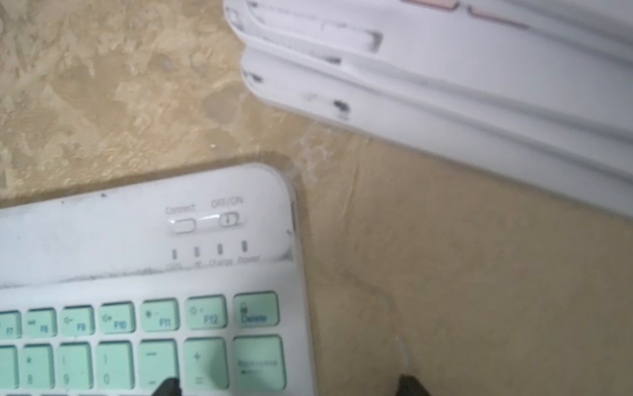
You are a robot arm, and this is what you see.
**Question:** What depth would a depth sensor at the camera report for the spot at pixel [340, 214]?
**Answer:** Around 10.6 centimetres.

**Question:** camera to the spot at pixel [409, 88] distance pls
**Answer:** The spot at pixel [409, 88] sits about 9.4 centimetres away.

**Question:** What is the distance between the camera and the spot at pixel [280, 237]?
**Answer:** 10.8 centimetres, roughly.

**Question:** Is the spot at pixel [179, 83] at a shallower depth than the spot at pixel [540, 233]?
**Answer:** nope

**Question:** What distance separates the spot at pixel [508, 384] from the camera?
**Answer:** Its depth is about 9.6 centimetres.

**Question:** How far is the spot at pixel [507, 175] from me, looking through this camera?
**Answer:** 9.6 centimetres.

